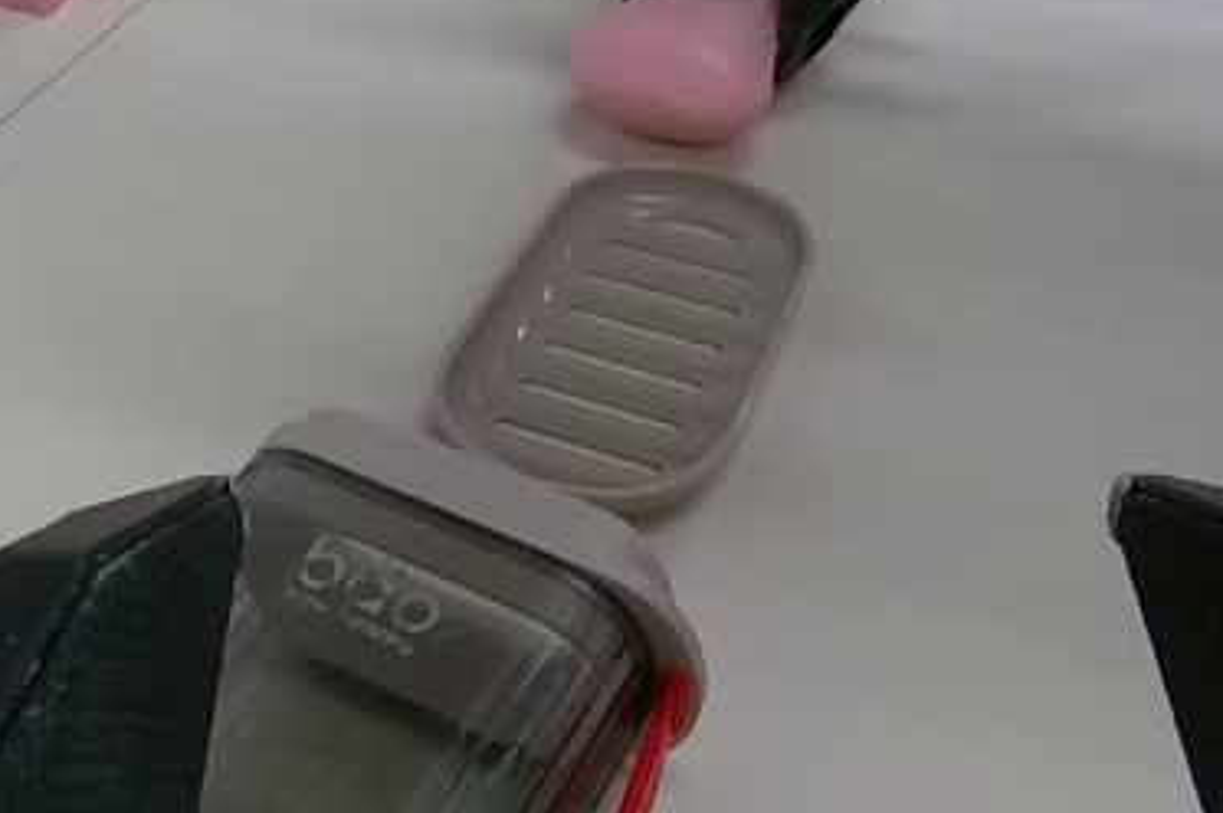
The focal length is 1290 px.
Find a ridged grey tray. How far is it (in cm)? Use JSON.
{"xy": [631, 316], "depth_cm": 27.2}
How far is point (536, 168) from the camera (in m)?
0.316
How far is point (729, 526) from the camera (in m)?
0.235
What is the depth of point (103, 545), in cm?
7.8
